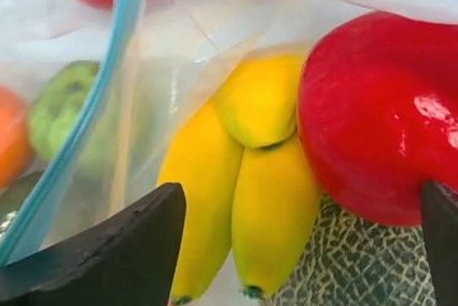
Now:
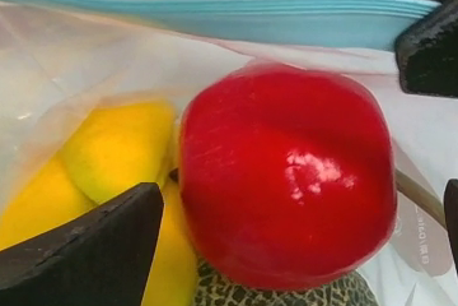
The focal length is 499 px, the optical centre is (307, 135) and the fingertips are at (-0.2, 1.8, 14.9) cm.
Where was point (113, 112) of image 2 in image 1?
[255, 64]
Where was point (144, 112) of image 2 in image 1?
[281, 64]
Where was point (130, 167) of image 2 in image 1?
[265, 113]
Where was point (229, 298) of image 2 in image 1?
[343, 241]
